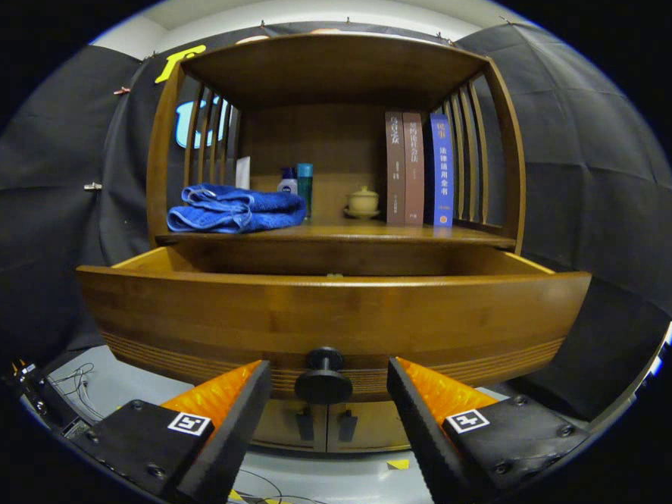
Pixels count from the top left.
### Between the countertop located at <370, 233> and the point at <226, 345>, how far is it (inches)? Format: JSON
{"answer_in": 8.9}

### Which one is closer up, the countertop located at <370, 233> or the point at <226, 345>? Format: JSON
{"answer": "point at <226, 345>"}

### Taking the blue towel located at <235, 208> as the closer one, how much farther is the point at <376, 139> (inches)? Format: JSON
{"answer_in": 10.8}

